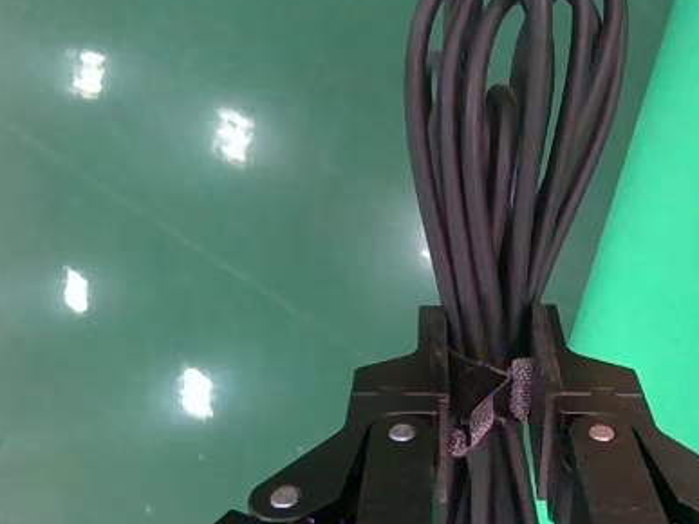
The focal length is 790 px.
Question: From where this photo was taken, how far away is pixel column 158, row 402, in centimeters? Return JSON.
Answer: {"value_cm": 81.2}

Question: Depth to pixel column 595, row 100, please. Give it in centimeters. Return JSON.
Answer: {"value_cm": 14.8}

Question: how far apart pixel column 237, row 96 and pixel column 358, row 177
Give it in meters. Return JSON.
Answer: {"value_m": 0.147}

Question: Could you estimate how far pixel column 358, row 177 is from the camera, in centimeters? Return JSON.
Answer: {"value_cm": 56.8}

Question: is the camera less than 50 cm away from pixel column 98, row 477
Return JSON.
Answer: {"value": false}

